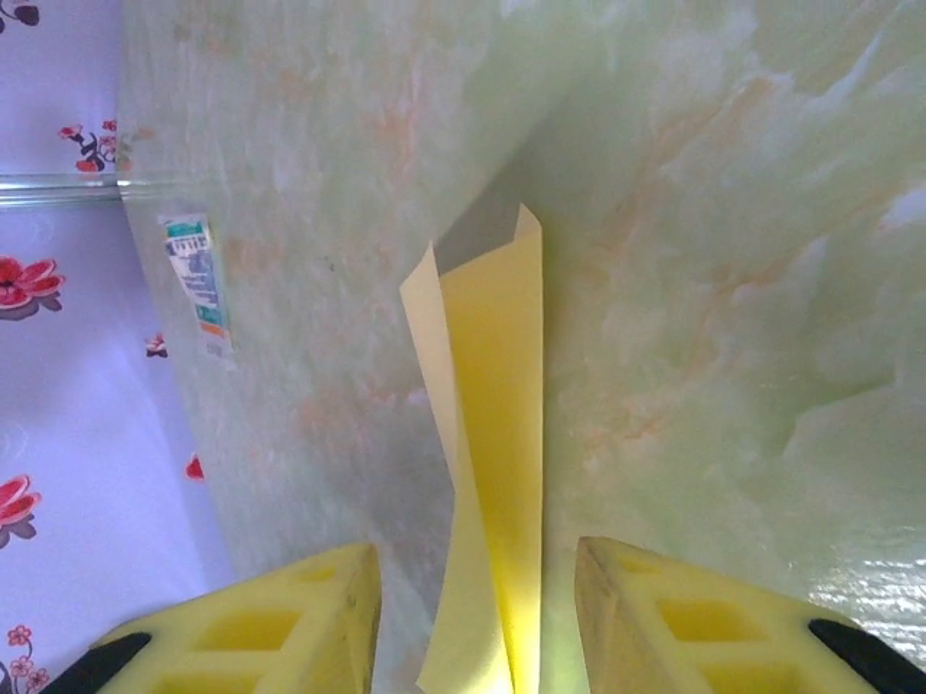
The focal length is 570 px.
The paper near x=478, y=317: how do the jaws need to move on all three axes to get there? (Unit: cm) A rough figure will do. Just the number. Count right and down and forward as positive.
0, -1, 10
